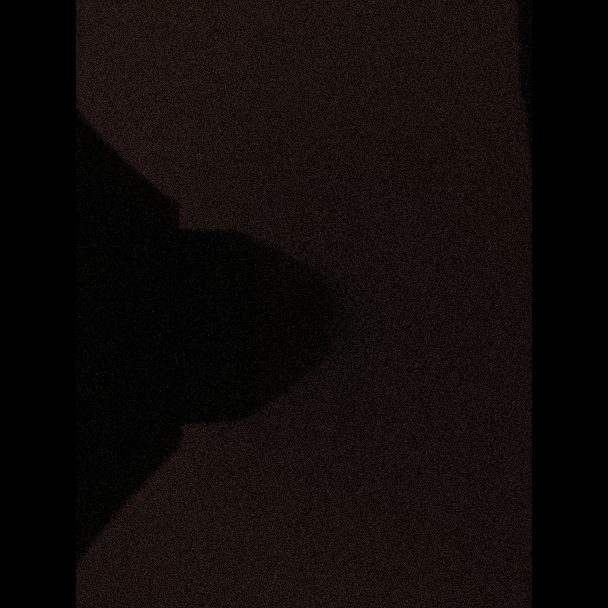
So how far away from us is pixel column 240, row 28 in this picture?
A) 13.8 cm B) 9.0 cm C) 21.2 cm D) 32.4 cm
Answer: C
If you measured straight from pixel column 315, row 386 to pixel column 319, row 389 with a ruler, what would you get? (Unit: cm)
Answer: 0.2 cm
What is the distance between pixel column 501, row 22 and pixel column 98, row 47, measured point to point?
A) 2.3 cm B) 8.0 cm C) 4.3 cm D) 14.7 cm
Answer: D
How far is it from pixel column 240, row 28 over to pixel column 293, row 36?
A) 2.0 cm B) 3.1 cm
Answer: A
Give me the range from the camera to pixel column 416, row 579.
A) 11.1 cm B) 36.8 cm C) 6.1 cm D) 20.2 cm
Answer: D
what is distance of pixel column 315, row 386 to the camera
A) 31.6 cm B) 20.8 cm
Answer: B
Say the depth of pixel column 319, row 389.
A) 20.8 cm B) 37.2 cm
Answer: A
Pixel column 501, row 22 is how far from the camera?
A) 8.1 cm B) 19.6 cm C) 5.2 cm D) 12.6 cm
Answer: B
